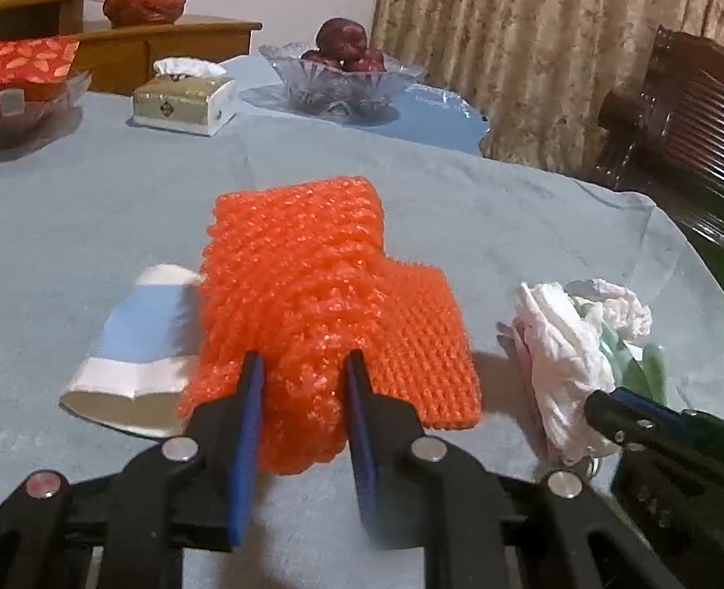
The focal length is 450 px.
Depth reading at the surface at (439, 115)?
80.8 cm
Which has the larger distance to the camera, the surface at (279, 241) or the surface at (117, 167)?
the surface at (117, 167)
What's the distance between the surface at (117, 167) and the surface at (604, 70)?
219.5 cm
What distance is the surface at (258, 210) from the camera at?
15.5 cm
What's the camera depth reading for the surface at (423, 207)?
43.5 cm
The surface at (142, 337) or the surface at (604, 70): which one is nearer the camera?
the surface at (142, 337)
